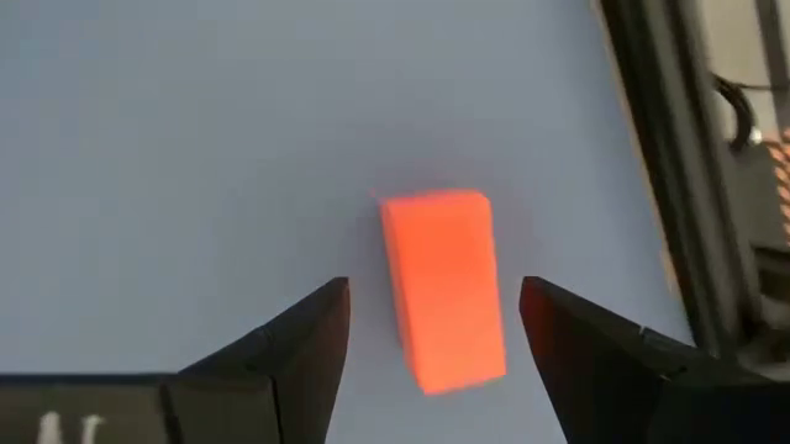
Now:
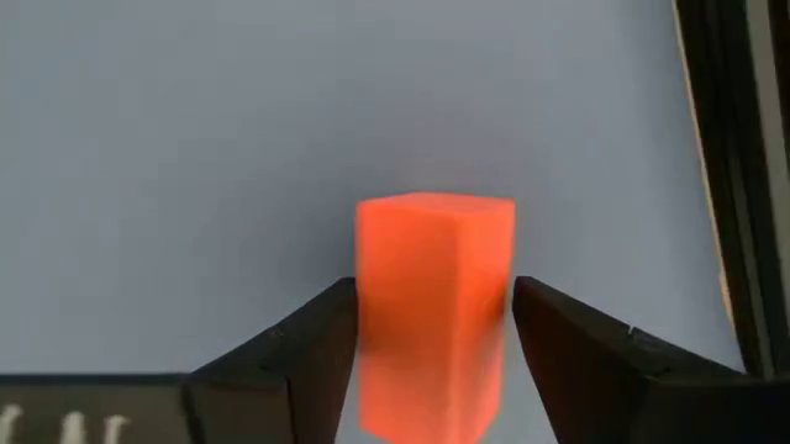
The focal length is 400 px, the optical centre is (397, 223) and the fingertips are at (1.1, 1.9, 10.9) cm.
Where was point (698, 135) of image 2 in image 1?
[632, 128]
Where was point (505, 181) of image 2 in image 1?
[479, 180]
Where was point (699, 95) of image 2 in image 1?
[629, 91]
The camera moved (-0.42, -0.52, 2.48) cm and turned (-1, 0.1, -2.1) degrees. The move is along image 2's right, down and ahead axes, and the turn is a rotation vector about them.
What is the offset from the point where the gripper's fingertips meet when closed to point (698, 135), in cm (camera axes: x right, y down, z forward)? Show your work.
Match in image 1: (632, 128)
Lens distortion: small
Without the rotation = (632, 128) rotated by (1, -0.1, 2.1) degrees = (635, 129)
Shift in x = 635 - 698 = -63 px
Pixels from centre = 635 - 397 = 238 px
Depth = (focal length * move right - pixels from centre * move ahead) / shift = (400 * (-0.42) - 238 * 2.48) / (-63) = (-168 - 590.24) / (-63) = -758.24 / (-63) = 12.0 cm
Right of the camera ~ 9.2 cm
Down from the camera ~ -2.7 cm
Offset = (right, down, depth) - fingertips = (9.2, -2.7, 12.0) - (1.1, 1.9, 10.9) = (8.1, -4.6, 1.1) cm
Between the fingers? no
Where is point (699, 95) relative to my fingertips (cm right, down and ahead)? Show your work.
Match in image 1: (629, 91)
Lens distortion: small
Without the rotation = (629, 91) rotated by (1, -0.1, 2.1) degrees = (634, 92)
Shift in x = 634 - 699 = -65 px
Pixels from centre = 634 - 397 = 237 px
Depth = (focal length * move right - pixels from centre * move ahead) / shift = (400 * (-0.42) - 237 * 2.48) / (-65) = (-168 - 587.76) / (-65) = -755.76 / (-65) = 11.6 cm
Right of the camera ~ 8.9 cm
Down from the camera ~ -3.8 cm
Offset = (right, down, depth) - fingertips = (8.9, -3.8, 11.6) - (1.1, 1.9, 10.9) = (7.8, -5.7, 0.7) cm
Between the fingers? no
